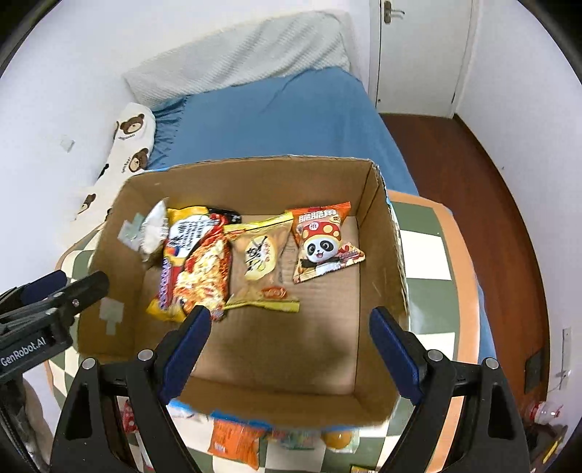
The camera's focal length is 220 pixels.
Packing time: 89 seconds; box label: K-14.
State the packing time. 89 seconds
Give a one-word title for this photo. Snacks
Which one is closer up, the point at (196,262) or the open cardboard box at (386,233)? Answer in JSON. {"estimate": "open cardboard box"}
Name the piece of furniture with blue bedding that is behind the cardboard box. Bed
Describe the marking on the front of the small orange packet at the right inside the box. a cartoon panda-like face
